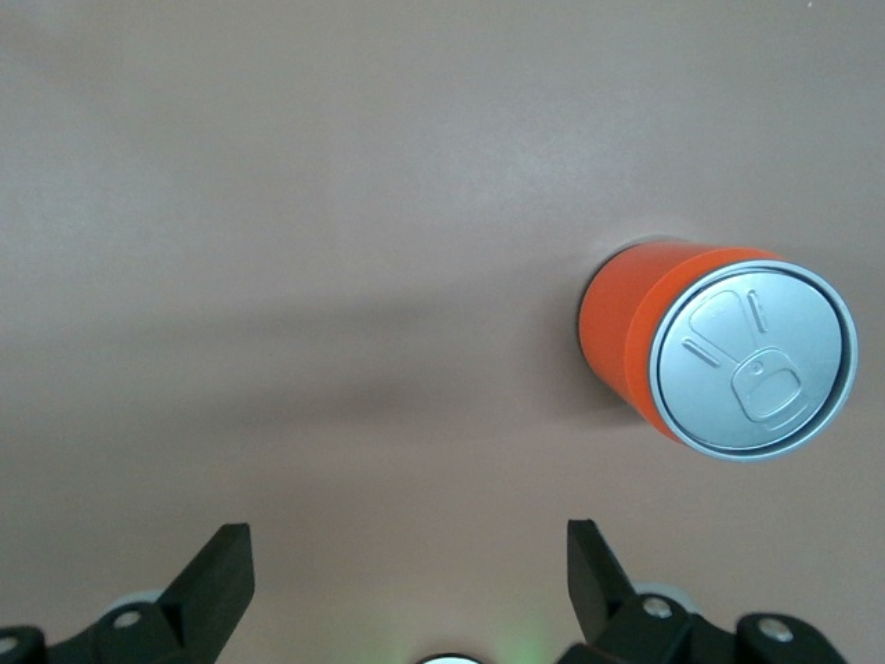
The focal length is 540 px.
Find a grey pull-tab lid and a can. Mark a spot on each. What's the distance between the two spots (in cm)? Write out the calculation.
Grey pull-tab lid: at (754, 352), depth ≈ 42.3 cm
Can: at (726, 342), depth ≈ 42.1 cm
Difference across the image ≈ 2.4 cm
Depth difference = 42.3 - 42.1 = 0.2 cm
Distance = sqrt(difference across the image^2 + depth difference^2) = sqrt(2.4^2 + 0.2^2) = 2.4 cm
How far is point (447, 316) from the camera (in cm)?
61.7
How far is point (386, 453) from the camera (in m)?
0.65
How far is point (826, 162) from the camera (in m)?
0.58
